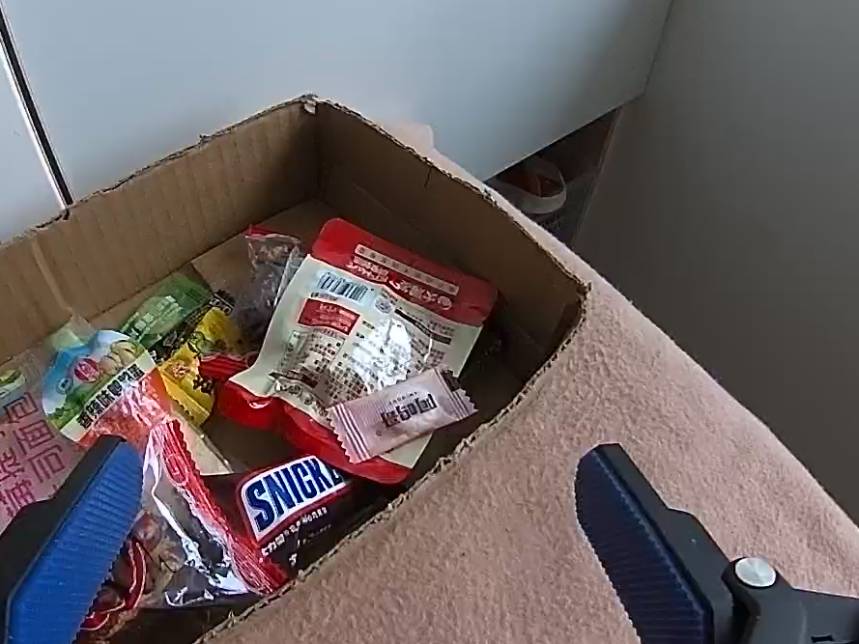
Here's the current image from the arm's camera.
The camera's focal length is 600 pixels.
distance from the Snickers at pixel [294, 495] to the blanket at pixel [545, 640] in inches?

about 4.3 inches

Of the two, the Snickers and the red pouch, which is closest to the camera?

the Snickers

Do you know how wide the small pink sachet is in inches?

about 0.8 inches

